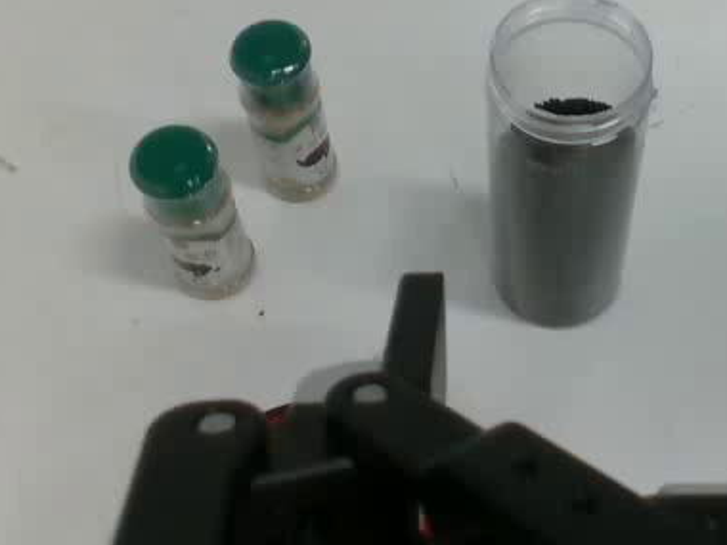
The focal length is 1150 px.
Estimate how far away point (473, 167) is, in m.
0.612
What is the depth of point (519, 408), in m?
0.542
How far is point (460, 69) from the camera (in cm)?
64.6
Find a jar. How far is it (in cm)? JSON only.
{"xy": [180, 178], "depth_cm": 49.1}
